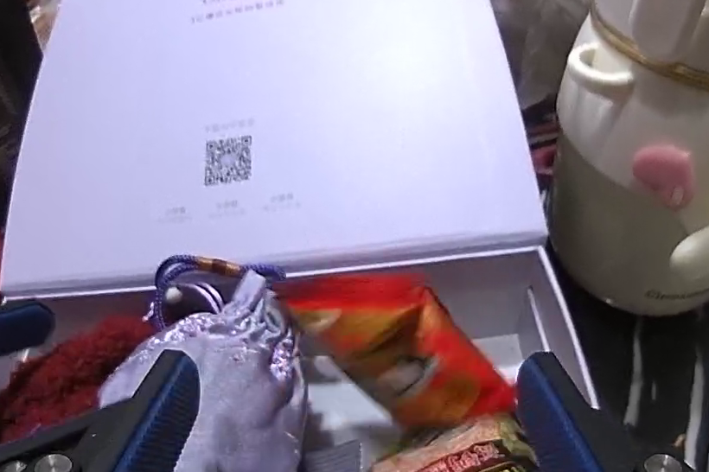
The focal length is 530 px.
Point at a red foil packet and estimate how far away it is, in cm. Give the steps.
Position in the image: (380, 327)
Endpoints: (358, 384), (440, 302)
Size in pixels = sqrt((440 - 358)**2 + (384 - 302)**2) = 116 px
Real size ~ 3.4 cm
Distance from the camera = focal length * real size / size in pixels = 530 * 3.4 / 116 = 15.5 cm
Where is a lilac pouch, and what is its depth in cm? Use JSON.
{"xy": [237, 468], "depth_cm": 13.8}
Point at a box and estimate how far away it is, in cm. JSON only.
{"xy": [275, 73], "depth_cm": 20.9}
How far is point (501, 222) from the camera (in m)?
0.177
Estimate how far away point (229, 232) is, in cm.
18.8
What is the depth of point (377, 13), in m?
0.214
